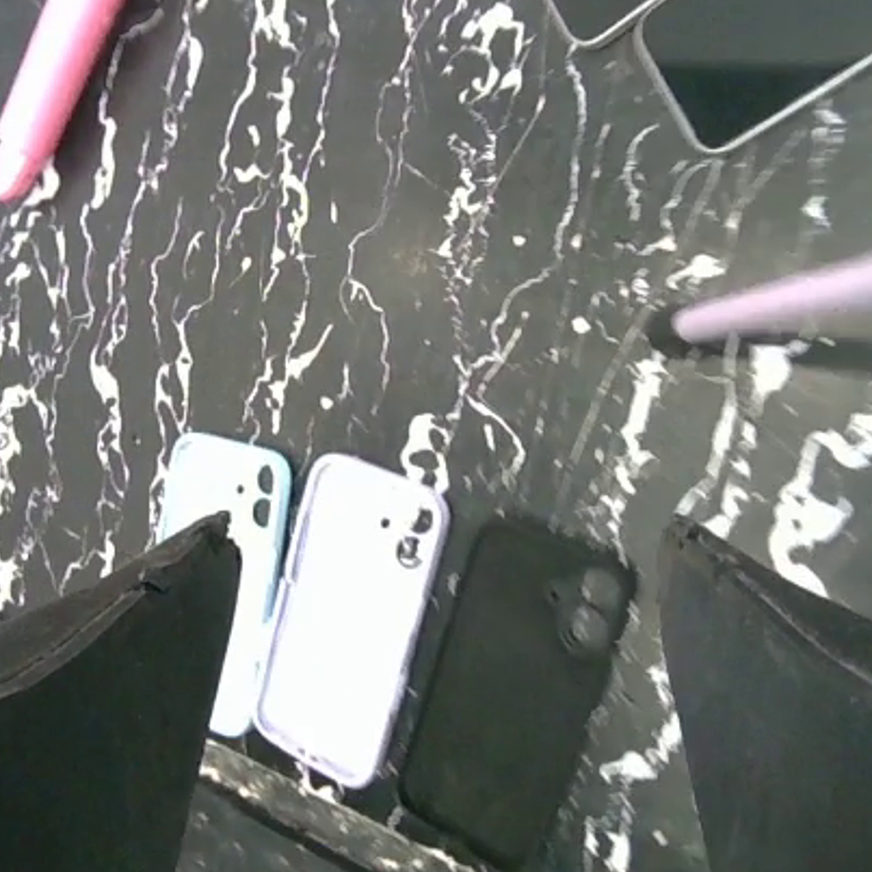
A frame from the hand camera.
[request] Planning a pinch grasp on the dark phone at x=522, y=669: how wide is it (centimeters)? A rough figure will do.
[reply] 7 cm
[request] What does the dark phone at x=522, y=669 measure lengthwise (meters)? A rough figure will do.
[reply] 0.15 m
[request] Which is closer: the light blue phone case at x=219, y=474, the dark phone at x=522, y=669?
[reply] The dark phone
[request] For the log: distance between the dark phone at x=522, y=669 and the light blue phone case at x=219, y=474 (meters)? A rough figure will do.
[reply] 0.19 m
